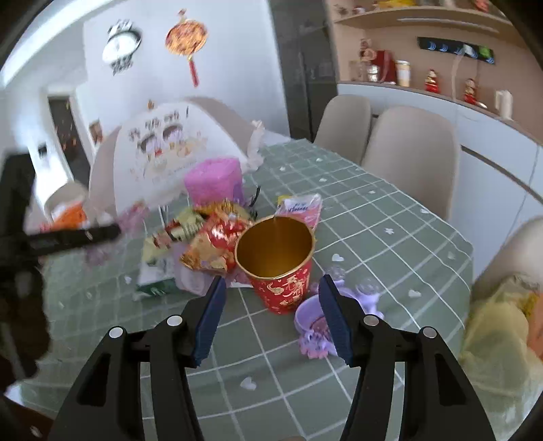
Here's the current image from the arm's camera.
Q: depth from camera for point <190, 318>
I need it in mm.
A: Around 76 mm.
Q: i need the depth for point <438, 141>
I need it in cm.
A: I'd estimate 56 cm.
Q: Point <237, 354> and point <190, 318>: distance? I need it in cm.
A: Straight line: 14 cm.
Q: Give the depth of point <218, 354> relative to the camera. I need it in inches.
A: Its depth is about 7 in.
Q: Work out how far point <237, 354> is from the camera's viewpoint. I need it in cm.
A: Estimated at 18 cm.
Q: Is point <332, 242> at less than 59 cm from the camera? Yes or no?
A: Yes
